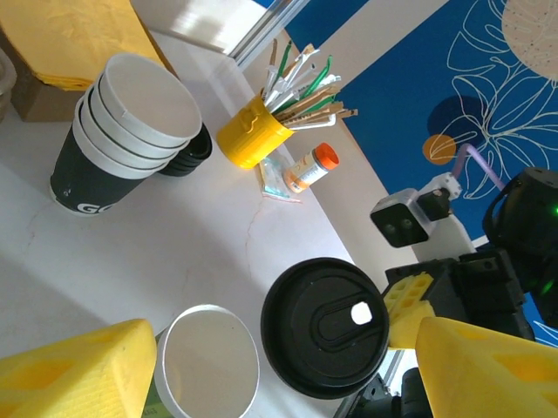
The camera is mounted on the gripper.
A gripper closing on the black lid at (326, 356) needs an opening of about 8.2 cm.
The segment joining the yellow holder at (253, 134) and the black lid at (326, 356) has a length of 41.9 cm.
